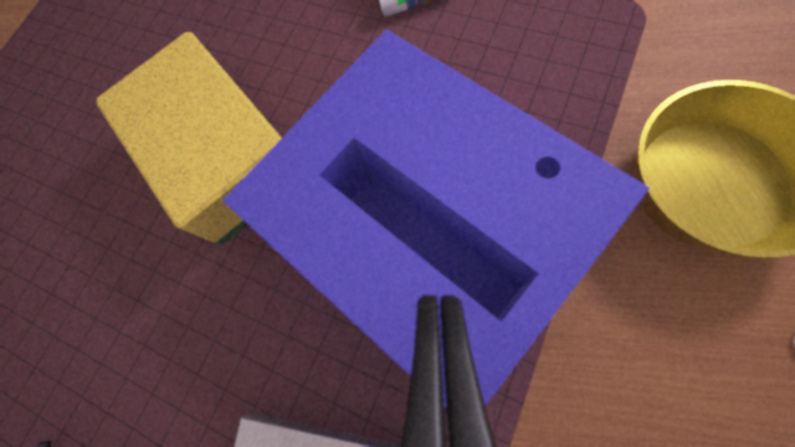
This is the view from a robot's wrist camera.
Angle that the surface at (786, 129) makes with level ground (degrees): 71 degrees
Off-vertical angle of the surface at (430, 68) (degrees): 90 degrees
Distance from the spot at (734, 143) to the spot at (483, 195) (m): 0.142 m
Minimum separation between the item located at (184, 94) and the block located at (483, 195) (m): 0.007 m
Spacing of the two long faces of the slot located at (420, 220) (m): 0.023 m
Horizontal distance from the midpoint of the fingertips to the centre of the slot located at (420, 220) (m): 0.036 m
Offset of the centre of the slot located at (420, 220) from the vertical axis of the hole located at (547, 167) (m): 0.056 m
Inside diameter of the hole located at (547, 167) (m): 0.010 m
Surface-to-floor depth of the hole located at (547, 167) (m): 0.008 m
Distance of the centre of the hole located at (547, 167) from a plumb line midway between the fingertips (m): 0.071 m
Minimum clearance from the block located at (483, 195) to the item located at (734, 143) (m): 0.013 m
